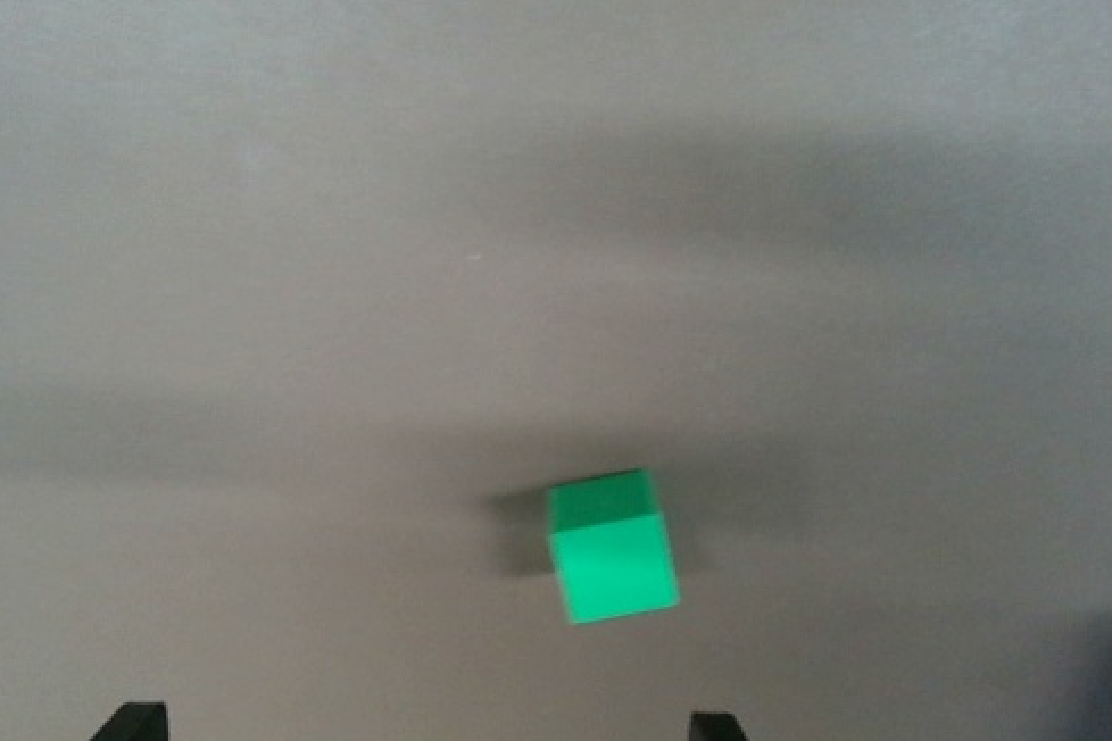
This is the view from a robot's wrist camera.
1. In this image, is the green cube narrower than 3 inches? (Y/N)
Y
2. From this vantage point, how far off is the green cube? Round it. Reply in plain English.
Along the camera's viewing axis, the green cube is 11 inches out.
